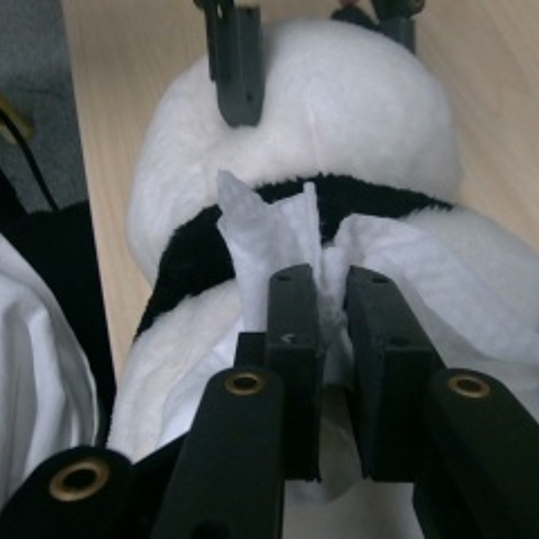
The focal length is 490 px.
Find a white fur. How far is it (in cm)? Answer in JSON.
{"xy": [355, 113], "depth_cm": 16.9}
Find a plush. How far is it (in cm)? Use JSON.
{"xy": [342, 162], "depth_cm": 16.8}
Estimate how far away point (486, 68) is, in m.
0.283
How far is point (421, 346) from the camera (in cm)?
7.3
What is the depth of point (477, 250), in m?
0.131
